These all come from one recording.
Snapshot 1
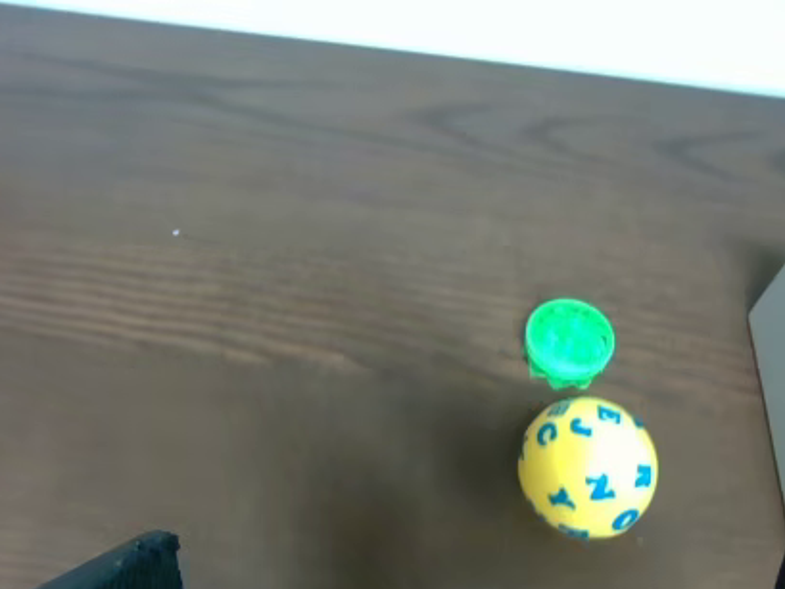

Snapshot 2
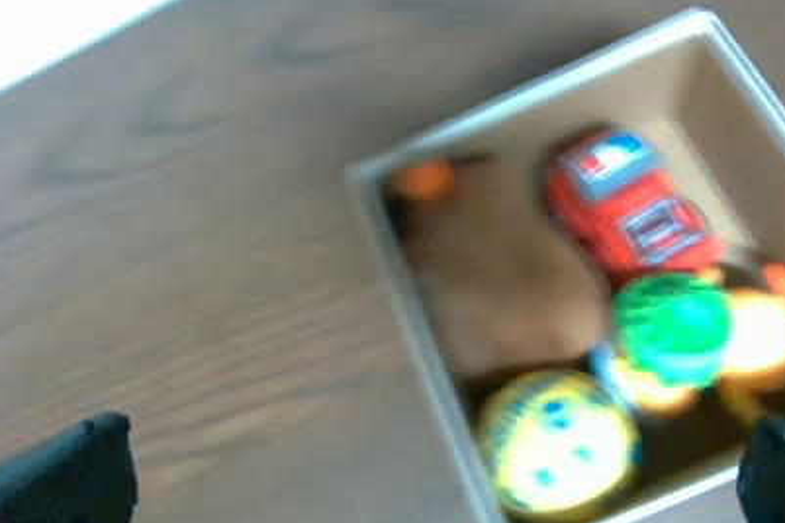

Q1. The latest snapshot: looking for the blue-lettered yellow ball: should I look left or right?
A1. right

